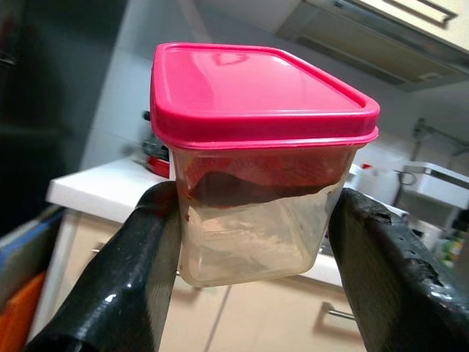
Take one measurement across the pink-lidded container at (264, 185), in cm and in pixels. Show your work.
Real size ≈ 9.8 cm
Edges: (264, 48), (264, 279)
Size in pixels = 279 - 48 = 231 px
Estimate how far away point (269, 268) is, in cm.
10.4
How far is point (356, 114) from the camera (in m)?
0.069
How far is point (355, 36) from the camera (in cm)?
85.9
